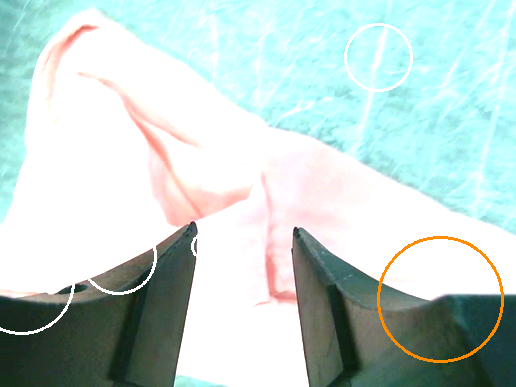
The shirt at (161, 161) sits 11.6 cm from the gripper's fingertips.
